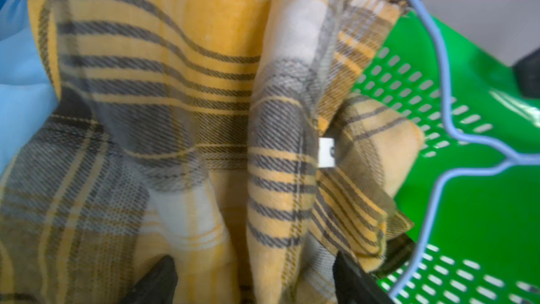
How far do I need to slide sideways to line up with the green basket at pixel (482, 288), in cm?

12.0 to the right

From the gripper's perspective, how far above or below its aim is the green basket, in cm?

2.4 down

